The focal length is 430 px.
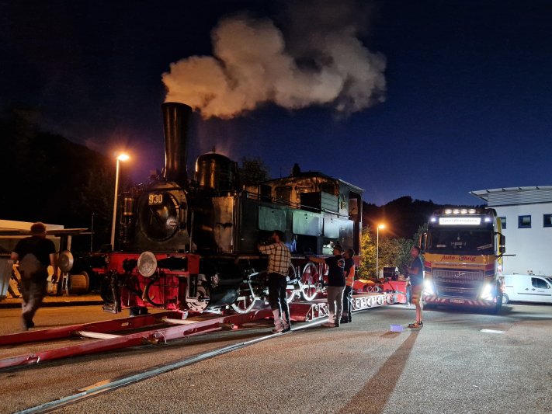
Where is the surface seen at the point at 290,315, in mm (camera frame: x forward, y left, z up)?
(8457, -293, -2152)

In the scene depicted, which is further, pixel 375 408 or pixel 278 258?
pixel 278 258

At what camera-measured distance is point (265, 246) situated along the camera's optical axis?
23.8ft

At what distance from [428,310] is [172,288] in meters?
7.69

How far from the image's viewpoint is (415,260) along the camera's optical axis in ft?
27.9

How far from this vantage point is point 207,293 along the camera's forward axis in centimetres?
731

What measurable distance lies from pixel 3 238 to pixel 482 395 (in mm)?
16931

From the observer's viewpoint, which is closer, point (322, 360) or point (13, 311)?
point (322, 360)

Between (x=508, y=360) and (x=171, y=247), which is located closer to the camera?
(x=508, y=360)

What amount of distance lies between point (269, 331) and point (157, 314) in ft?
6.27

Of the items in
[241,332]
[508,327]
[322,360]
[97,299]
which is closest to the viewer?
[322,360]

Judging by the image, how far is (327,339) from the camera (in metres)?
6.53

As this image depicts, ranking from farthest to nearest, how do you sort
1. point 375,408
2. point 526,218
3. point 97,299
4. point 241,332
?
point 526,218 → point 97,299 → point 241,332 → point 375,408

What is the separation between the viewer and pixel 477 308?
42.5 ft

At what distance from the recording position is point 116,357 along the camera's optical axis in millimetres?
5175

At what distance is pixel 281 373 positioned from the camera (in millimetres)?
4492

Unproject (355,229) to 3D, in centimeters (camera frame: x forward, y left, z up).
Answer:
(1316, -245, -70)

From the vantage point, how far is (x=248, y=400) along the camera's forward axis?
365 centimetres

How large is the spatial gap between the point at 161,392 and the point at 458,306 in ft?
37.2

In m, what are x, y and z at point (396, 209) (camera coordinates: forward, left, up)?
(68.89, -19.50, -0.38)

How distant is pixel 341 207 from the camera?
12.2 meters

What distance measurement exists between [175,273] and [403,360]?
407cm

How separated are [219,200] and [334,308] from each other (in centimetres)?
303
